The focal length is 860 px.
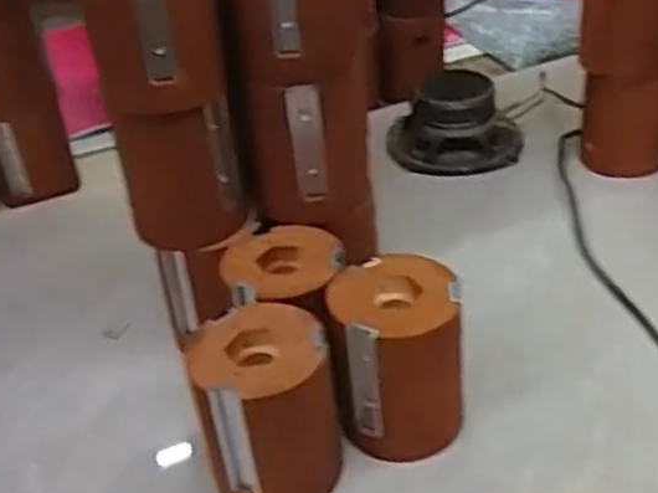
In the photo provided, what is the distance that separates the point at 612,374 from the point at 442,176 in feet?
1.079

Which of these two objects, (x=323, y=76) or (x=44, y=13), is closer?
(x=323, y=76)

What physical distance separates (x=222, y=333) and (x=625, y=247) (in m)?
0.360

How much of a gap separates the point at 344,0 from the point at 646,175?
0.382 m

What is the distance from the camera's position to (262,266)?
55.4 cm

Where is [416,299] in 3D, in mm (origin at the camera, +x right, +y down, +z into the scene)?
(51, 31, 512)

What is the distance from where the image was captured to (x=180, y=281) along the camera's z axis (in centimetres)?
59.1

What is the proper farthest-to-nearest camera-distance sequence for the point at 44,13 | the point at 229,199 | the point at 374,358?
1. the point at 44,13
2. the point at 229,199
3. the point at 374,358

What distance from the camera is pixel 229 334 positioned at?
1.608 feet

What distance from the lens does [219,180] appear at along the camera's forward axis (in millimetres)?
558

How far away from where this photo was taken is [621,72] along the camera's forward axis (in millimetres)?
731

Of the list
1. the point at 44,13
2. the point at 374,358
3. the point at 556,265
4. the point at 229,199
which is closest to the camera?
the point at 374,358

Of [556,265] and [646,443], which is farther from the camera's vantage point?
[556,265]

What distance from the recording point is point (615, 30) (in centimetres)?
70.9

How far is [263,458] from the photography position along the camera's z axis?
1.589ft

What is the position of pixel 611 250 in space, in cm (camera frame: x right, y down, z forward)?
(22.3, 0.3, 69.0)

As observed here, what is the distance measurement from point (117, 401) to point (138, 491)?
0.086 meters

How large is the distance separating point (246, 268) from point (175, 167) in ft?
0.260

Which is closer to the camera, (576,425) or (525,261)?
(576,425)

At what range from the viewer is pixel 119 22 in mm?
493

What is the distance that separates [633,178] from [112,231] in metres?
0.478

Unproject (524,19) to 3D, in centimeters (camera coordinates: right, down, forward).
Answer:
(24.3, -28.2, 107.1)

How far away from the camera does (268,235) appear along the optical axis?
0.576 metres
